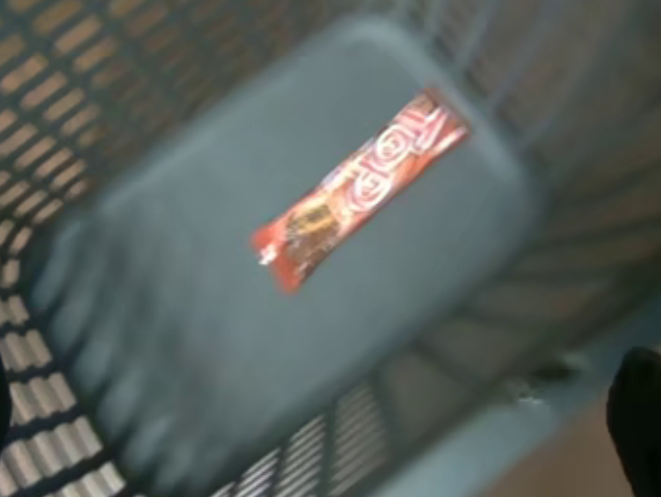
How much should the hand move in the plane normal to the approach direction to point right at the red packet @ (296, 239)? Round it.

Left by 0.01 metres, then down by 0.18 metres.

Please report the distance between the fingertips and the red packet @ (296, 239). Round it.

Roughly 0.37 metres.

